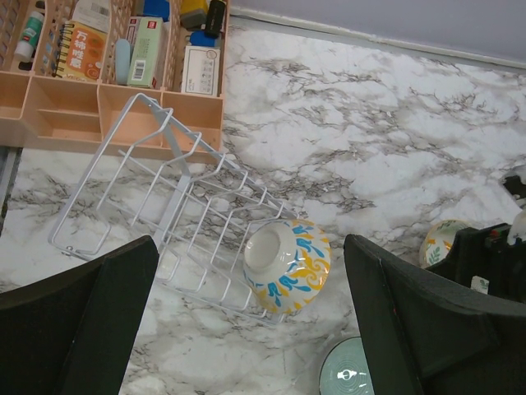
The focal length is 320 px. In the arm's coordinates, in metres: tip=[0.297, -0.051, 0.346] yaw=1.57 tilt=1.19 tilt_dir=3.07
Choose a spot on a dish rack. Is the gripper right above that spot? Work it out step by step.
Dish rack: at (200, 211)
Spot straight below the gripper: (218, 284)
Offset right in the picture ≈ -0.031 m
Offset up in the picture ≈ 0.106 m
Picture right, in the arm's axes = (cos(yaw), sin(yaw)) = (cos(1.57), sin(1.57)) = (0.001, 1.000)
Picture up, in the arm's axes = (-sin(yaw), cos(yaw)) = (-1.000, 0.001)
Move = offset right * picture right + offset up * picture up = -0.031 * (0.001, 1.000) + 0.106 * (-1.000, 0.001) = (-0.106, -0.031) m
New position = tip + move = (0.297, -0.051) + (-0.106, -0.031) = (0.191, -0.082) m
Length of the move = sqrt((-0.106)^2 + (-0.031)^2) = 0.110 m
Lined up (within 0.02 m)? 0.110 >= 0.02, so no
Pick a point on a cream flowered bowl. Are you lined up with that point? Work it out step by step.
Cream flowered bowl: at (288, 254)
Spot straight below the gripper: (218, 284)
Offset right in the picture ≈ 0.068 m
Offset up in the picture ≈ 0.025 m
Picture right, in the arm's axes = (cos(yaw), sin(yaw)) = (cos(1.57), sin(1.57)) = (0.001, 1.000)
Picture up, in the arm's axes = (-sin(yaw), cos(yaw)) = (-1.000, 0.001)
Move = offset right * picture right + offset up * picture up = 0.068 * (0.001, 1.000) + 0.025 * (-1.000, 0.001) = (-0.025, 0.068) m
New position = tip + move = (0.297, -0.051) + (-0.025, 0.068) = (0.272, 0.017) m
Length of the move = sqrt((-0.025)^2 + 0.068^2) = 0.072 m
Lined up (within 0.02 m)? 0.072 >= 0.02, so no
